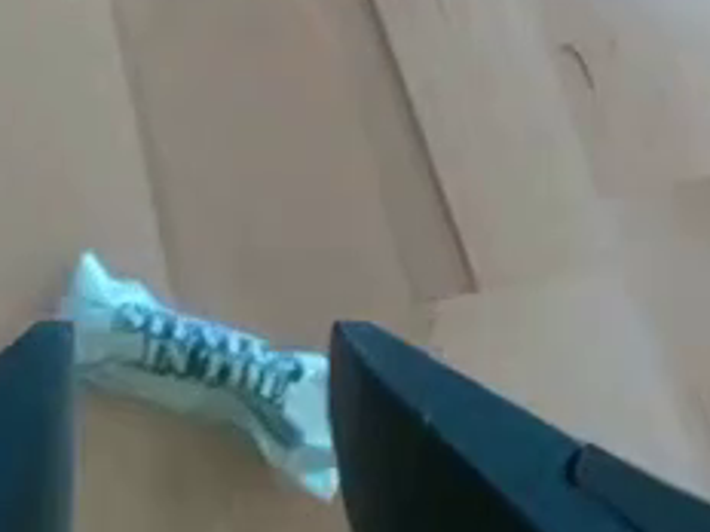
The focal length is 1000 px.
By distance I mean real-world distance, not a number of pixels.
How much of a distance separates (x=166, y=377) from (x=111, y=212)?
35 mm

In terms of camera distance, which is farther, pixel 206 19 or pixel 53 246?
pixel 206 19

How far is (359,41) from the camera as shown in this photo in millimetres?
206

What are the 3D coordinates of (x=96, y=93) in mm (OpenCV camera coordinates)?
(-49, -33, 185)

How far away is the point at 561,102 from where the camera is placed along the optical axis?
0.710 feet

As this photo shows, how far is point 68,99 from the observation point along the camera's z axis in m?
0.183

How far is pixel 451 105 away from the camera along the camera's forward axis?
20.8cm

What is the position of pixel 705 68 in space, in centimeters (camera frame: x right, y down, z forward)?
(7.2, -4.2, 23.0)

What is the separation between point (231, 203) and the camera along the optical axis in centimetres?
18.7

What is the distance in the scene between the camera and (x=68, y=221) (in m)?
0.176

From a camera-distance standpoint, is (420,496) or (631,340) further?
(631,340)

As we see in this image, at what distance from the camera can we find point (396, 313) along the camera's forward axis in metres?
0.191

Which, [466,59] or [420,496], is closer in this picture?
[420,496]

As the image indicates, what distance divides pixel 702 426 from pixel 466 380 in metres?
0.121

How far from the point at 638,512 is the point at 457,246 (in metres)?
0.127

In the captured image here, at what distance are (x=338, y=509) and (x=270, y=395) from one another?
0.081 feet

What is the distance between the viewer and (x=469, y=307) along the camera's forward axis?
196mm

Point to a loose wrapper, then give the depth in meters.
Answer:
(200, 371), 0.165 meters
